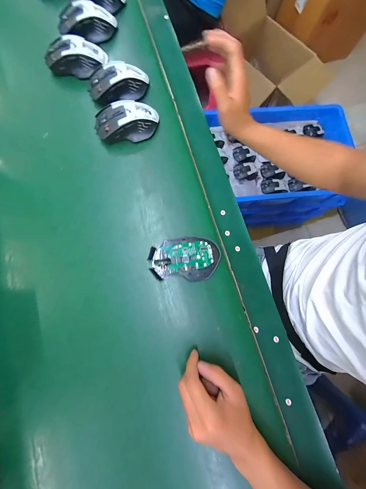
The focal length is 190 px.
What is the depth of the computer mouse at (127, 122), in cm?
35.6
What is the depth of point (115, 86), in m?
0.353
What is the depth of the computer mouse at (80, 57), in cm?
38.3
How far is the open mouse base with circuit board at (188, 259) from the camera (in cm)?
31.8
